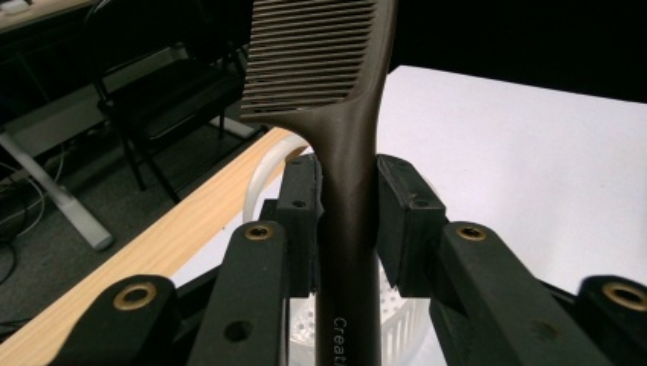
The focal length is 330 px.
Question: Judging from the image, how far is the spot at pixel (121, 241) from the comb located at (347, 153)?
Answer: 53.9 inches

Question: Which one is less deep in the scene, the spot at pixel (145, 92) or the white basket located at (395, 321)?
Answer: the white basket located at (395, 321)

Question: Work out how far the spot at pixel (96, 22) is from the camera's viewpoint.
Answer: 28.8 inches

